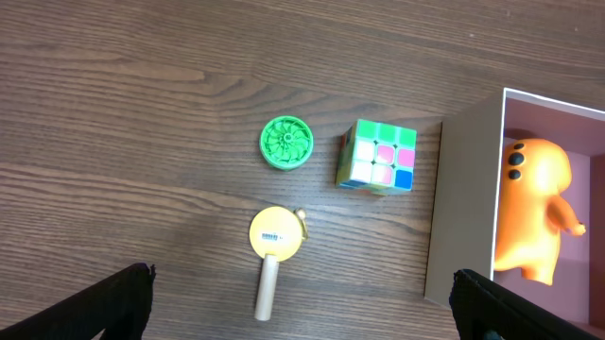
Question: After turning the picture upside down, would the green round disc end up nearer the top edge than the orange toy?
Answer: No

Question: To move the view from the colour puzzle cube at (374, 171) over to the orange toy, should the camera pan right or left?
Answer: Right

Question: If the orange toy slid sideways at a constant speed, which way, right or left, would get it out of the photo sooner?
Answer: Right

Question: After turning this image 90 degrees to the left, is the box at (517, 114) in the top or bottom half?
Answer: Top

